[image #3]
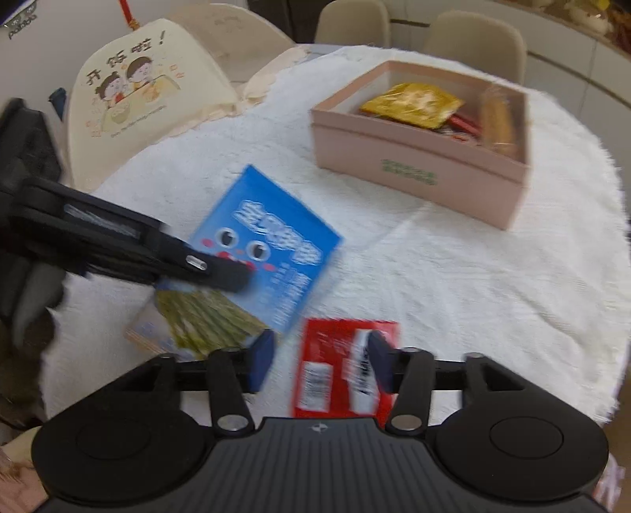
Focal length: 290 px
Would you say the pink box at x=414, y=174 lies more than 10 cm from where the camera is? yes
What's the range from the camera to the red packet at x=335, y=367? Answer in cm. 17 cm
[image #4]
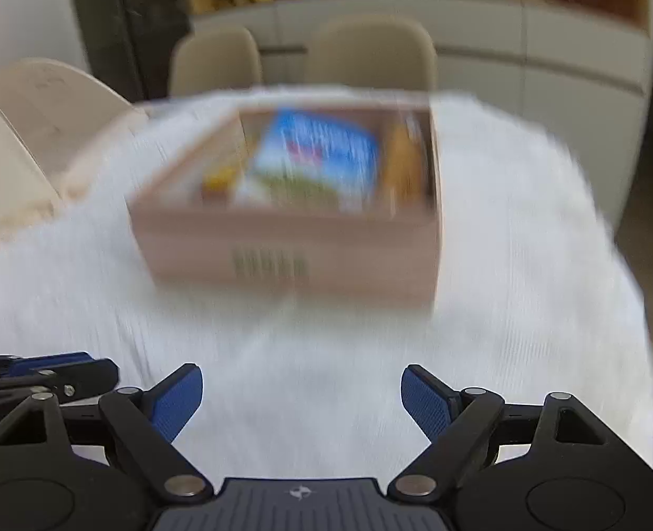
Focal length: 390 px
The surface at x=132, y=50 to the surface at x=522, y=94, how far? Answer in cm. 171 cm
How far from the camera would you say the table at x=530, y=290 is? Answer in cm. 23 cm
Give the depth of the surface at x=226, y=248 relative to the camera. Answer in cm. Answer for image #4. 23 cm
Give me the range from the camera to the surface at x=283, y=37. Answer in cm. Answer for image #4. 125 cm
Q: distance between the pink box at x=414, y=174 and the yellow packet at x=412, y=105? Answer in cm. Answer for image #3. 9 cm
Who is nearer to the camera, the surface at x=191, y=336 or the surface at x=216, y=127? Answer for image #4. the surface at x=191, y=336
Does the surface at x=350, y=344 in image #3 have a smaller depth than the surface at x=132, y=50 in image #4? yes
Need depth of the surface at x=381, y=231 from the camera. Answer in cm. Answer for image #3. 24 cm
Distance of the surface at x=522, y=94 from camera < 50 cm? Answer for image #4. no
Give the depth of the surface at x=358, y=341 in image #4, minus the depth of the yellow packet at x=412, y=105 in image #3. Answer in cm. -5 cm
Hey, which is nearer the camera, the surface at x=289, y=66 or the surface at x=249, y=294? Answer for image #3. the surface at x=249, y=294
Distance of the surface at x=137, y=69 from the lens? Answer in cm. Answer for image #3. 36 cm
